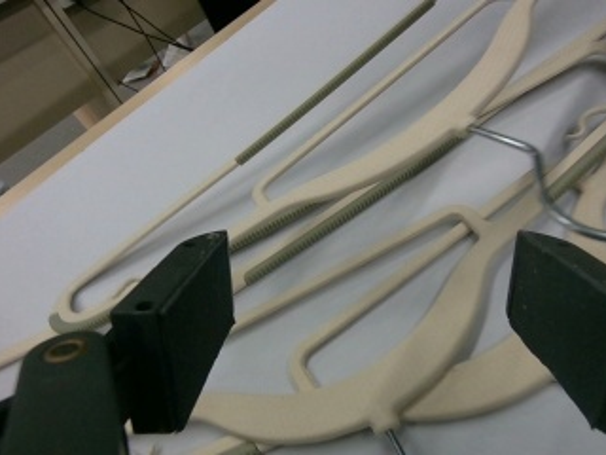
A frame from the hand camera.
Is the spot at [516, 198] farther from the camera than the spot at [216, 209]?
Answer:
no
Which of these is closer to the viewer: the spot at [593, 243] or the spot at [245, 101]?
Answer:
the spot at [593, 243]
Is the spot at [160, 383] at less than 1.7 in from the camera?
Answer:
no
Which one is deeper in the image, the spot at [415, 42] or the spot at [252, 399]?
Answer:
the spot at [415, 42]
